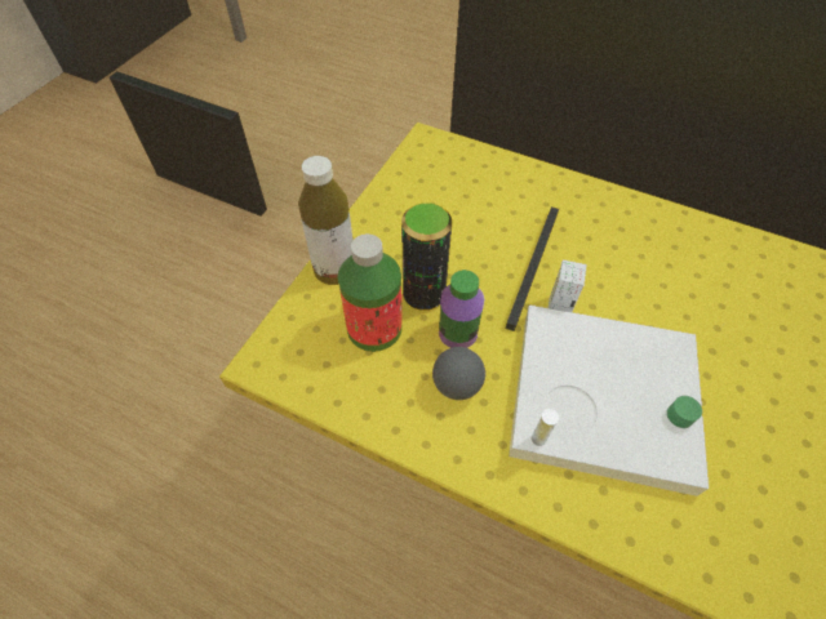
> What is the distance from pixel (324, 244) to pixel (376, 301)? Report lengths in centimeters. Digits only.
11.6
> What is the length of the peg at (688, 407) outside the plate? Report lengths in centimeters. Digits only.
2.0
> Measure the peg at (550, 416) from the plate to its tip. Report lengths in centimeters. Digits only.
5.5
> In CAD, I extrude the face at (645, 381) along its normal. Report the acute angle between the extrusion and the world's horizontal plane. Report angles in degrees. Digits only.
90
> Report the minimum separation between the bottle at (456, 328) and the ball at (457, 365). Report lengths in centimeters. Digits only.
1.8
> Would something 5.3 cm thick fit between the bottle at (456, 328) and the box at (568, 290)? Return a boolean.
True
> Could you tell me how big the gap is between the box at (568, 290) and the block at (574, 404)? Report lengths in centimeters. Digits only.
0.6
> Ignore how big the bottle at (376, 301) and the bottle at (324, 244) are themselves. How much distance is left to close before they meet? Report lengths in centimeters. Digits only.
4.5
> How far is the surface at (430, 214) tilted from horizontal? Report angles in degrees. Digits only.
0
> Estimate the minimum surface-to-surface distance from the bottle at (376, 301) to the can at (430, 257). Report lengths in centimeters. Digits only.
1.7
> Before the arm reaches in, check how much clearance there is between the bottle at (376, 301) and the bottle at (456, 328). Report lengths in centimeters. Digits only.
4.3
